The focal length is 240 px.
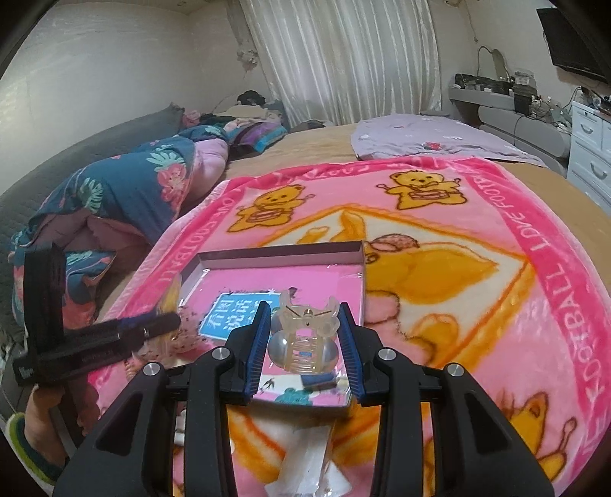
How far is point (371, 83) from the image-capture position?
1977mm

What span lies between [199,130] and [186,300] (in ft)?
3.149

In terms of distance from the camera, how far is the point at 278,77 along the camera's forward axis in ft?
6.865

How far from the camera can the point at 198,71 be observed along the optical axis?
1.986 m

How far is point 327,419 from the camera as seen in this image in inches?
6.76

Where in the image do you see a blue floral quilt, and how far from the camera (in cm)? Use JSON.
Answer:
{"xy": [126, 191], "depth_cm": 45.2}

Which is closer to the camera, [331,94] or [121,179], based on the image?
[121,179]

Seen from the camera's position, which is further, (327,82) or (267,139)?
(327,82)

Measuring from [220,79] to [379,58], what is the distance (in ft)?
6.068

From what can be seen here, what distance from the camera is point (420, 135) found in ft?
2.720

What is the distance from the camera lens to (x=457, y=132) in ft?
2.744

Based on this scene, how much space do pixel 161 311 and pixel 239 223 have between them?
0.365 m

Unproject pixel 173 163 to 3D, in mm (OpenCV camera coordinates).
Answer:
(-383, -261, 584)

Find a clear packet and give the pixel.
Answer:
(306,470)

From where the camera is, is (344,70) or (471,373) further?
(344,70)

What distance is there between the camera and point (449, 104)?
6.410 ft

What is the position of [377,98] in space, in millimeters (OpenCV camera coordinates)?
(820, -1672, 2084)

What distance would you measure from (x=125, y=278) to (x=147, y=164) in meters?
0.323

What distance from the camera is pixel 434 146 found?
66.2cm
